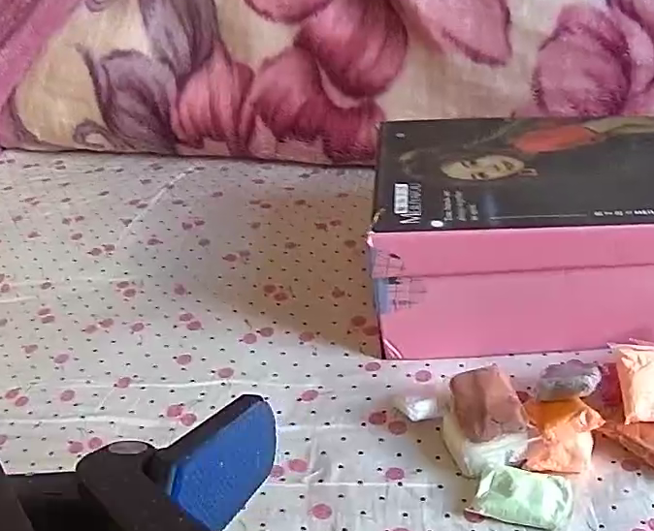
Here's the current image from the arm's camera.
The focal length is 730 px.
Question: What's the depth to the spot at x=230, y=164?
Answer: approximately 34 in

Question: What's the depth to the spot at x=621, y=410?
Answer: approximately 17 in

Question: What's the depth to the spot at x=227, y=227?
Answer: approximately 29 in

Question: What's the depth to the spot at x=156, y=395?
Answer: approximately 20 in

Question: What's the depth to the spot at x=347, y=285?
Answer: approximately 24 in

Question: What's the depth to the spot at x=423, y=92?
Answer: approximately 30 in

